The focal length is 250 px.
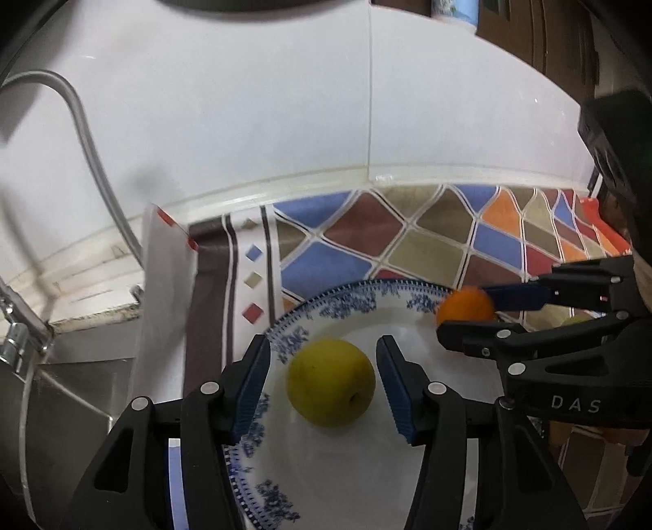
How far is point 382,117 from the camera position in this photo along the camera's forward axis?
21.4cm

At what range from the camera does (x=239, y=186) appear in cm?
23.4

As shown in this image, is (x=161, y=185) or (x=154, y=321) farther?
(x=161, y=185)

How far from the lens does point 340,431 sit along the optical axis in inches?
5.04

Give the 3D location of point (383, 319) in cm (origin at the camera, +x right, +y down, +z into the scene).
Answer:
(4.5, 3.1, 18.1)

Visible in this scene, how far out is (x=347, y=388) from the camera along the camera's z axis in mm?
108

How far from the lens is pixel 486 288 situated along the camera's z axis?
147 mm

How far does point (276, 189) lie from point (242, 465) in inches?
9.34

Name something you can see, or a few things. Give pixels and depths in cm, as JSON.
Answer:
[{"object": "yellow-green fruit", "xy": [330, 383], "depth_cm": 10.8}]

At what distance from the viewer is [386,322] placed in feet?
0.59

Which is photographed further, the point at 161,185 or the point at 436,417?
the point at 161,185

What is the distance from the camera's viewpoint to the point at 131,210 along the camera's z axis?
0.21 metres

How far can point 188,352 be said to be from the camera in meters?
0.17

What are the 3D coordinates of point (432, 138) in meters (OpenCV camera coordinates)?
(0.128, -0.161, 0.239)

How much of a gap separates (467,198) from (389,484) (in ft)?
1.01

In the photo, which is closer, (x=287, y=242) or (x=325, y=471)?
(x=325, y=471)

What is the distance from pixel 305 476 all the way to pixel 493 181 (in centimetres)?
39.2

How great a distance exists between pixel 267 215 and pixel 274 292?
2.89 inches
